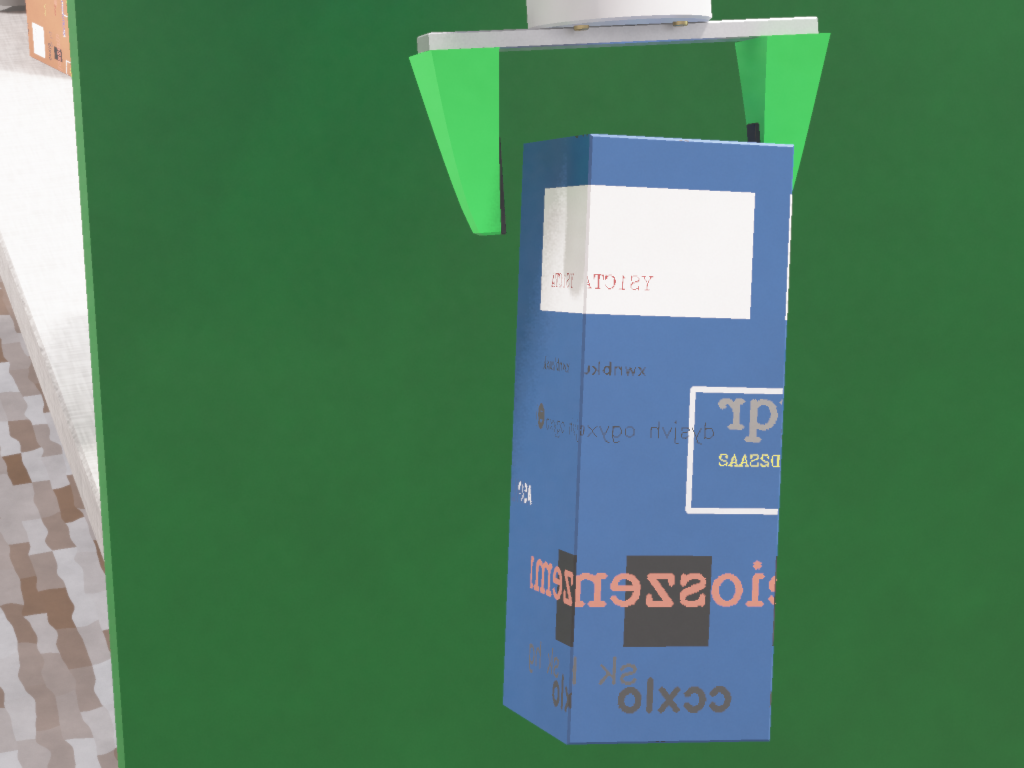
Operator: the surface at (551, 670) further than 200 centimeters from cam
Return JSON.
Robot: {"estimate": false}
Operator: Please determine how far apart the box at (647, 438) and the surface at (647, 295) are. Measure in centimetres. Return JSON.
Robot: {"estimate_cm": 4.5}
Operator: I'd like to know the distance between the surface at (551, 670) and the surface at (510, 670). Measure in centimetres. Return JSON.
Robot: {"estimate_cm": 4.8}
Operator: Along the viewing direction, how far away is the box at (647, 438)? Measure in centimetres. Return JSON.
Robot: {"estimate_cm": 80.2}
